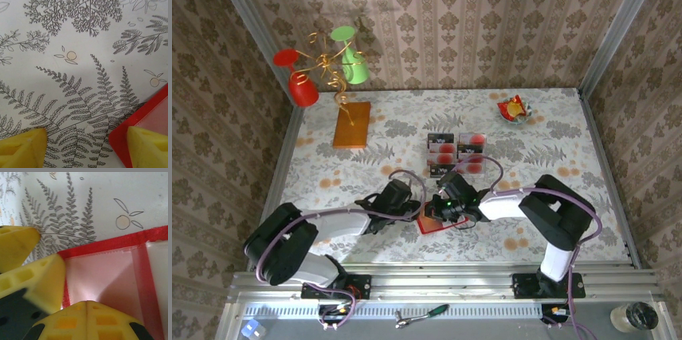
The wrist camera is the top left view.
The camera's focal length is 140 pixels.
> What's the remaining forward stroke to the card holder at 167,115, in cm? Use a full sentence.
The gripper's remaining advance to be level with the card holder at 167,115 is 1.8 cm.
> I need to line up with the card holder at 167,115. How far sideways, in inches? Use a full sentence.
The left-right offset of the card holder at 167,115 with respect to the end effector is 2.6 in to the right.
